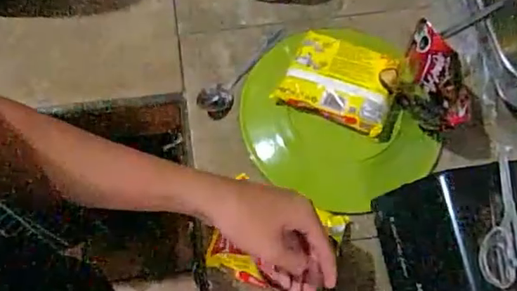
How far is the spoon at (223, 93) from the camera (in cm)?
68.6
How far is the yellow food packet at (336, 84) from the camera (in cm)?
62.3
